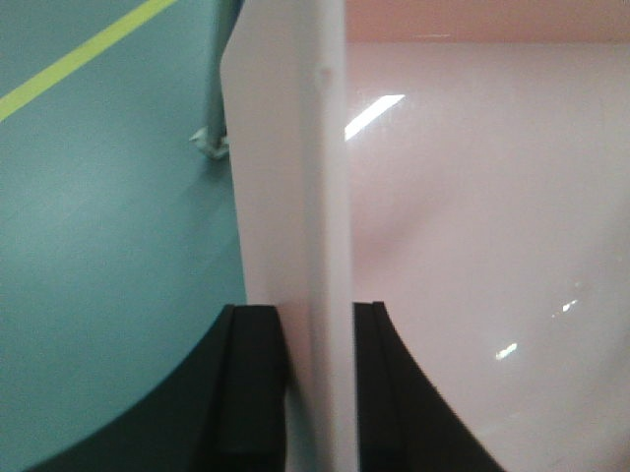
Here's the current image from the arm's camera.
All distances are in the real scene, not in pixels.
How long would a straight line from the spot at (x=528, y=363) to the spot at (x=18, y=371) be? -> 44.7 in.
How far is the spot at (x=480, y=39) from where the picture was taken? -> 8.2 in.
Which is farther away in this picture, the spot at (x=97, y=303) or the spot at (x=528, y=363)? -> The spot at (x=97, y=303).
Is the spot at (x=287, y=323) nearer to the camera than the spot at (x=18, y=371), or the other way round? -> The spot at (x=287, y=323).
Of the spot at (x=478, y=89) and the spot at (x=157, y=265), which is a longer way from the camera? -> The spot at (x=157, y=265).
